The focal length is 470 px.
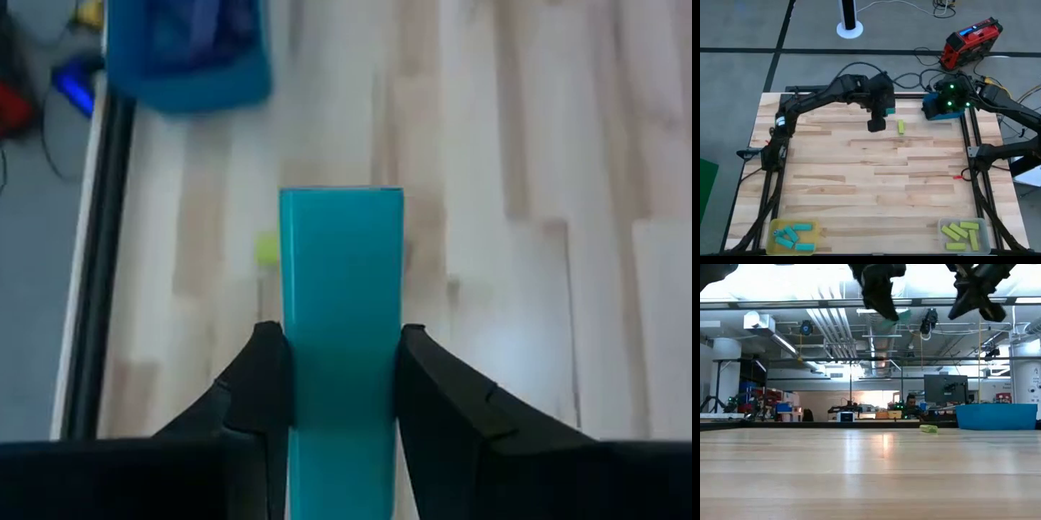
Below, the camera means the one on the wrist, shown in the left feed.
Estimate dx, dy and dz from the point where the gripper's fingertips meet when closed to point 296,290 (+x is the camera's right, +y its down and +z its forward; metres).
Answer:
(-0.010, -0.014, -0.018)

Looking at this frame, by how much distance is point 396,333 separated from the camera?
0.316 ft

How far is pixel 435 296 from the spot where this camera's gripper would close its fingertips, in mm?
256

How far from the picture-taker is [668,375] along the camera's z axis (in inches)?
13.11

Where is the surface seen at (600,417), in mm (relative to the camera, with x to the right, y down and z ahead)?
(172, 107, 331)

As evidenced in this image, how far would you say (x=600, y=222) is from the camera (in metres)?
0.358

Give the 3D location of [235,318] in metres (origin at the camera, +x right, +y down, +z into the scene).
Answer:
(-0.089, 0.046, 0.365)

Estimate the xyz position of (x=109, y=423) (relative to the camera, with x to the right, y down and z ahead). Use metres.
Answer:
(-0.190, 0.130, 0.356)

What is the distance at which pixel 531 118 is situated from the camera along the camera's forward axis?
14.94 inches

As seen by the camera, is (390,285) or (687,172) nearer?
(390,285)

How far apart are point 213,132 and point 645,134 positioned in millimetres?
341

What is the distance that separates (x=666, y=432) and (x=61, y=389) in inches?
17.34

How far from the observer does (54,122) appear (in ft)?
4.577

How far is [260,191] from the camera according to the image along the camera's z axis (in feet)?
1.267

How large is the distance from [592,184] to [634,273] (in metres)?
0.071

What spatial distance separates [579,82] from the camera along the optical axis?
1.255ft

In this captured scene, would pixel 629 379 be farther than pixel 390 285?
Yes

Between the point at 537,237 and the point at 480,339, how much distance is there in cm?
8.7

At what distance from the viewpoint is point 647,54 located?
0.383m

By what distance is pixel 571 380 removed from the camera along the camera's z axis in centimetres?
33.7

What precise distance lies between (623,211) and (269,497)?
0.371m

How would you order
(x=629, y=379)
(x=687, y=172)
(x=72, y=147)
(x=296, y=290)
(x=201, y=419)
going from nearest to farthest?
1. (x=201, y=419)
2. (x=296, y=290)
3. (x=629, y=379)
4. (x=687, y=172)
5. (x=72, y=147)

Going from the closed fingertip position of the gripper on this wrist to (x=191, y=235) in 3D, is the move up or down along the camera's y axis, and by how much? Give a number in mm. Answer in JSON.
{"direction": "up", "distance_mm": 40}

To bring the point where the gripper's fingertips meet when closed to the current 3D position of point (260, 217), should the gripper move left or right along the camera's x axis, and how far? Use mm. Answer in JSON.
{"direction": "left", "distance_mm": 72}

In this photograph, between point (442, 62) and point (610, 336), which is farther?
point (442, 62)

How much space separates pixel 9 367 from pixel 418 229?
1387mm

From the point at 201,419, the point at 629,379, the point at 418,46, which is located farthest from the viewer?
the point at 418,46
